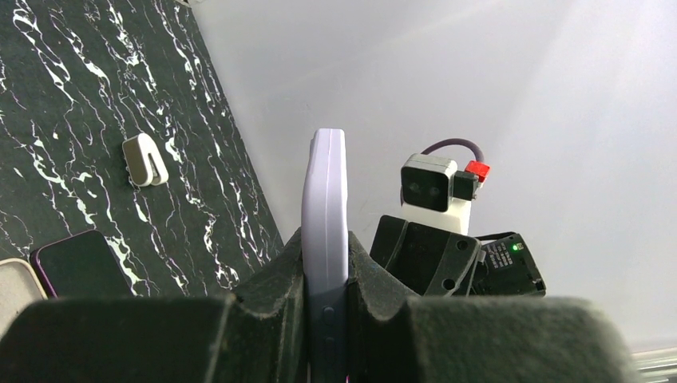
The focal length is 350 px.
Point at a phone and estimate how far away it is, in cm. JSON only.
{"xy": [76, 266], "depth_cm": 32.6}
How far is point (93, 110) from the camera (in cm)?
40.7
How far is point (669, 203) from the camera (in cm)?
63.0
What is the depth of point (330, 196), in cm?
9.9
